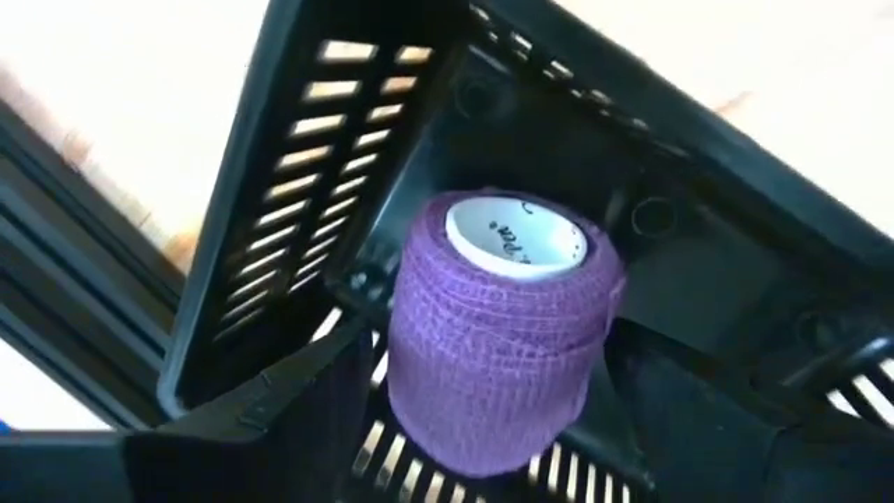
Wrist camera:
If you want to line up with the basket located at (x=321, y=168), is it a left or a right move?
=> Left
Up or down, in the image from the gripper's camera, to point the fingers at the purple roll?
=> Up
